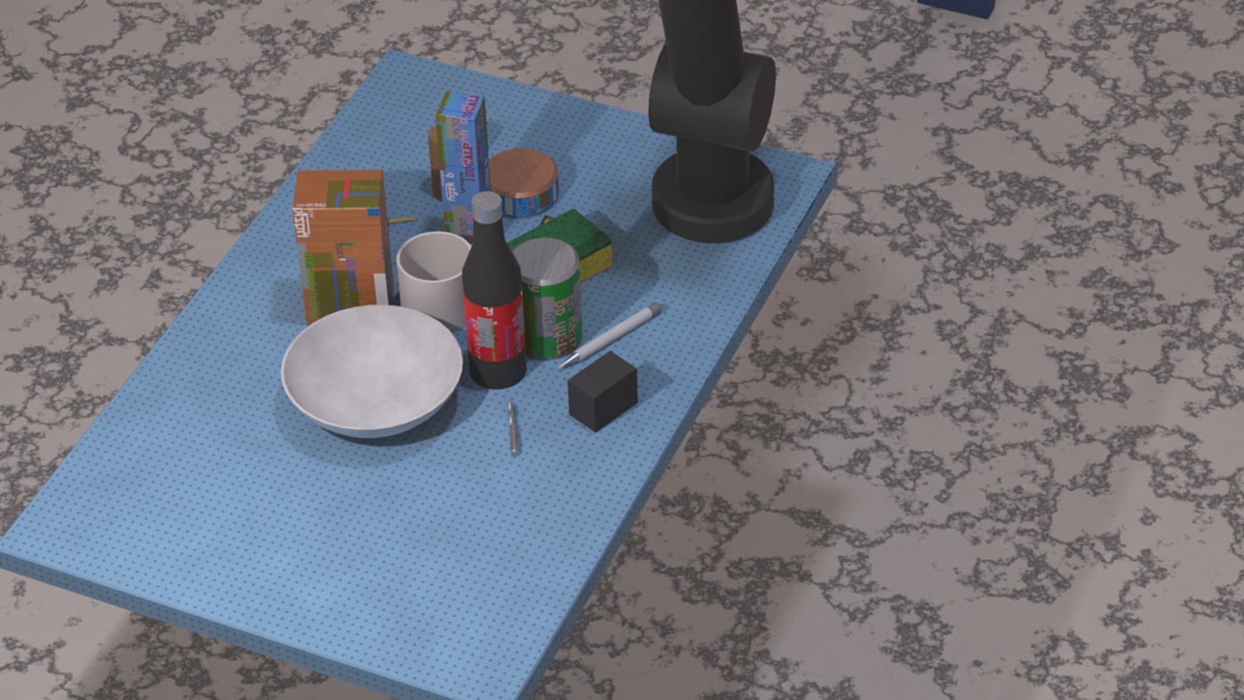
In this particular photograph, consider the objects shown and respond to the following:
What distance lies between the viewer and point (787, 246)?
3399 millimetres

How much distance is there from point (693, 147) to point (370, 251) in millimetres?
371

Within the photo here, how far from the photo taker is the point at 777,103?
4600 mm

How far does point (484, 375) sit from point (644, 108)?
1.428 m

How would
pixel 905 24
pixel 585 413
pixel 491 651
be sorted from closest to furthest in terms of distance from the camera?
1. pixel 491 651
2. pixel 585 413
3. pixel 905 24

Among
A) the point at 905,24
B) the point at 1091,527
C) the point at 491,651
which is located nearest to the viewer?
the point at 491,651

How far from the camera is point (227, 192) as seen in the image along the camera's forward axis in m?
4.481

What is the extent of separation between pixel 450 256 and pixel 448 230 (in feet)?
0.179

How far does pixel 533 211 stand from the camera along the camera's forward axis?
11.273ft

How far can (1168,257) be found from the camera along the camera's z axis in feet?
14.213

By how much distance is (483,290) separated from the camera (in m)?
3.149

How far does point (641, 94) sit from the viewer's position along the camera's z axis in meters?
4.623

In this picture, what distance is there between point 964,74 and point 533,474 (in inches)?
66.59

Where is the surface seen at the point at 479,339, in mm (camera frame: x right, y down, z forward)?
(-146, -10, 3200)

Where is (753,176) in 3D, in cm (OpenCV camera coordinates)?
(14.5, -19.1, 343.0)

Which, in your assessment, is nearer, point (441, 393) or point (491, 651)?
point (491, 651)

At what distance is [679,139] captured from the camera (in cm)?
336.6

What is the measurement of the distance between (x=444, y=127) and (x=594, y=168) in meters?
0.274

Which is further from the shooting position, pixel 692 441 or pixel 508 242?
pixel 692 441

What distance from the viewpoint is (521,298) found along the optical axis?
10.454ft

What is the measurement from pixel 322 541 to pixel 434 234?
0.395 m

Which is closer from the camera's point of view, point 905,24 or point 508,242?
point 508,242

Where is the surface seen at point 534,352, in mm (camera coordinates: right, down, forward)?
(-91, 2, 3268)
